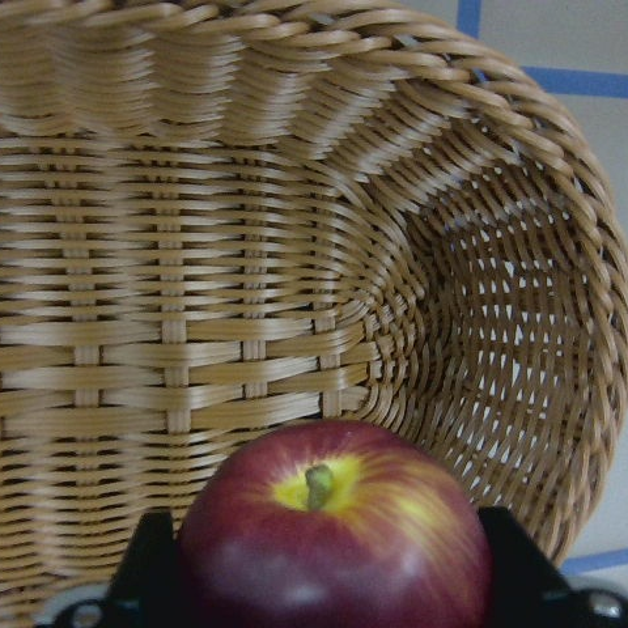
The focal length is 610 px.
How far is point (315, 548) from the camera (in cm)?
13.0
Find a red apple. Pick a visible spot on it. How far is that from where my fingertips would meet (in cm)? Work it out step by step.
Where the fingertips would meet: at (322, 533), depth ≈ 16.0 cm
Red apple: at (331, 523), depth ≈ 13.4 cm
Ahead = object depth − fingertip depth = 13.4 − 16.0 = -2.6 cm
Right of the fingertips ≈ 0.0 cm
Down from the fingertips ≈ -1.2 cm
Total distance = √(ahead² + right² + down²) = √((-2.6)² + 0.0² + (-1.2)²) = 2.9 cm
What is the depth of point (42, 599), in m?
0.229
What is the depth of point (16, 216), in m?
0.206
